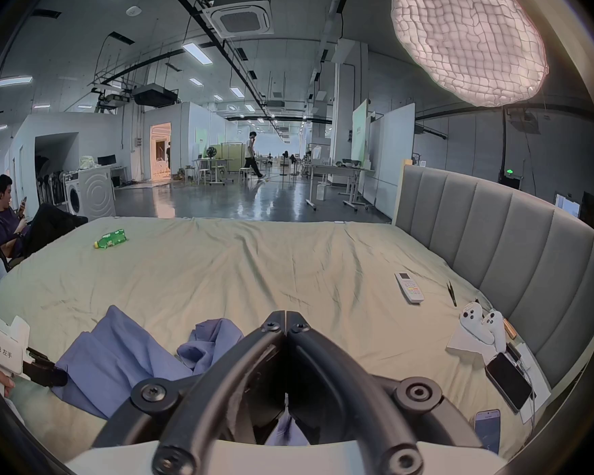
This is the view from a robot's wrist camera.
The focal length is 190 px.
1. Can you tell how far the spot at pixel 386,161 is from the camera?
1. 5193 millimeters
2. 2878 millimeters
2
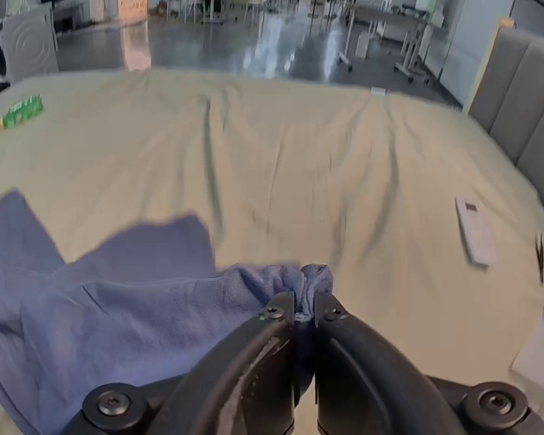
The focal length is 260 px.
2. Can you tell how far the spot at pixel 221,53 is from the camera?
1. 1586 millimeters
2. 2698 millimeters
2
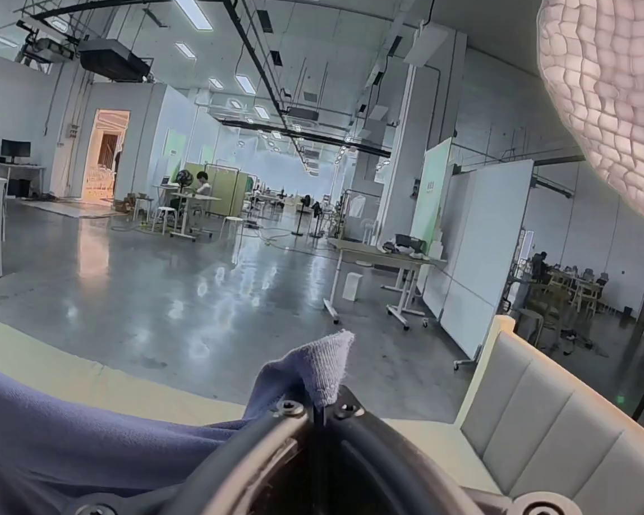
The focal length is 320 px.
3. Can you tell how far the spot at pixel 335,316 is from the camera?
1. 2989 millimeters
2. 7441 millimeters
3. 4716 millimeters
1
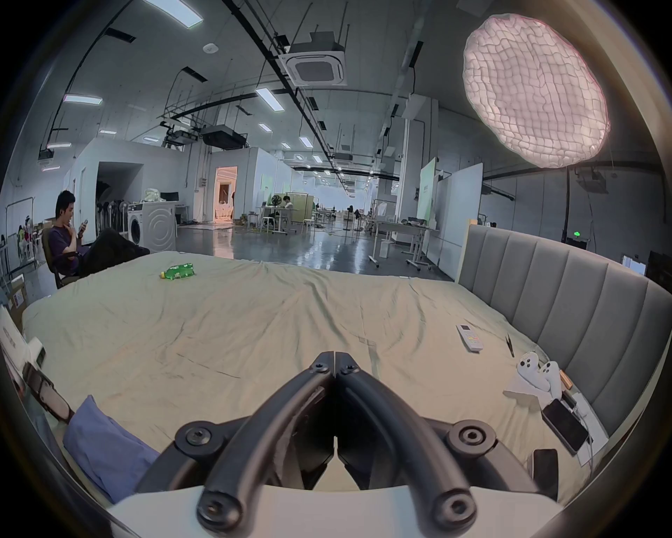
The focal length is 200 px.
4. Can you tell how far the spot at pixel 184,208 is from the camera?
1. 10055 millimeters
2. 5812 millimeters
2
